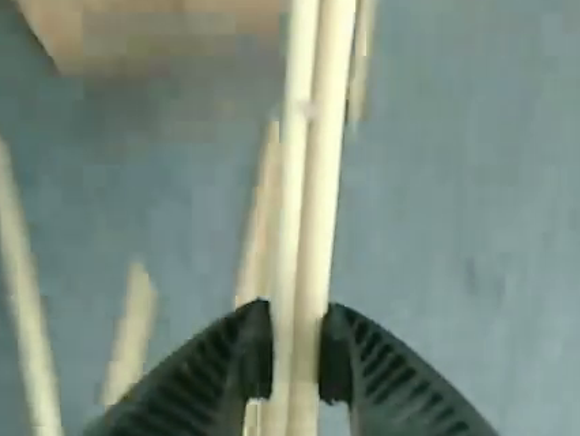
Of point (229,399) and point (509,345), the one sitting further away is point (509,345).
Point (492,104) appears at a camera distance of 249 mm.
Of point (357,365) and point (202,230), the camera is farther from point (202,230).
